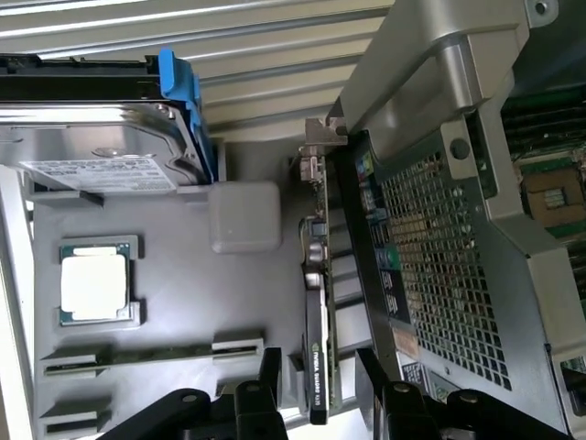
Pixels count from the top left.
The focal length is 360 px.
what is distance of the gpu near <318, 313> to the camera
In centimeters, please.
Roughly 20.3 cm from the viewpoint.
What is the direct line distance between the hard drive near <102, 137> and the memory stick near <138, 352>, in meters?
~0.171 m
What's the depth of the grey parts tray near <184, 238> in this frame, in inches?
About 10.7 in.
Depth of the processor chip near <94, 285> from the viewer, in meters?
Estimated at 0.248 m.
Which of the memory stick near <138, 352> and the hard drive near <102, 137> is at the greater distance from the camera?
It would be the memory stick.
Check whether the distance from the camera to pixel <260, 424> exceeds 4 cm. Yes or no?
yes
